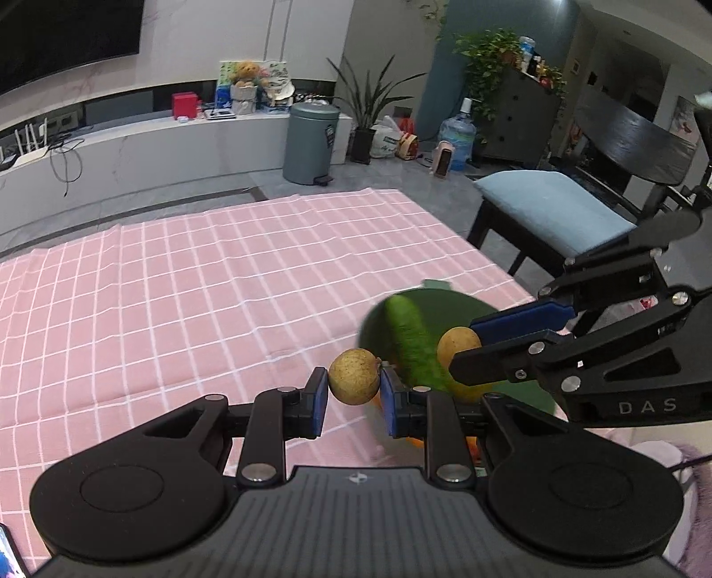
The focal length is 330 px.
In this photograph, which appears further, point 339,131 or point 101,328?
point 339,131

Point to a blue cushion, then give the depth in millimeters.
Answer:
(552, 209), 622 millimeters

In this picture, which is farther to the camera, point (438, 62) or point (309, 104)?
point (438, 62)

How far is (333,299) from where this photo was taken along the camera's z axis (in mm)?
429

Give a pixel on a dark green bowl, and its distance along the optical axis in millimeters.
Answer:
(378, 320), 313 millimeters

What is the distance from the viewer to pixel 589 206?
0.690m

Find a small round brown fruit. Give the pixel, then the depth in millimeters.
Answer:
(355, 376), 148 millimeters

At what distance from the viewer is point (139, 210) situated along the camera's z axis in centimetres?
124.8

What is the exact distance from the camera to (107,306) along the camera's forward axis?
338mm

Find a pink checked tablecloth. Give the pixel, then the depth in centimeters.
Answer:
(200, 285), 40.2 centimeters

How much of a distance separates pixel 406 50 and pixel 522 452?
2533mm

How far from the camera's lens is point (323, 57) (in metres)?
1.632

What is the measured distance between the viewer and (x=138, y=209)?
1250mm

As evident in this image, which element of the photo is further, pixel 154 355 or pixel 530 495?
pixel 154 355

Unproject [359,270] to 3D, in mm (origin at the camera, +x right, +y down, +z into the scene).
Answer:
(3, -39, 487)

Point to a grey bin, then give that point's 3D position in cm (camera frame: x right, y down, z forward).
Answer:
[309,142], at (-23.1, -75.4, 150.1)

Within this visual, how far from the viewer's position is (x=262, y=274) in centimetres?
44.0

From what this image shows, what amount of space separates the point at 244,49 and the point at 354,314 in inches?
69.68

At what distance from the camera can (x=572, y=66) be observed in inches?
109.16

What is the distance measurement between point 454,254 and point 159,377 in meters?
0.500

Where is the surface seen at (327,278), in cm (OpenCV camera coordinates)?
(-4.1, -2.5, 45.9)

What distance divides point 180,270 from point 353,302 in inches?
9.58
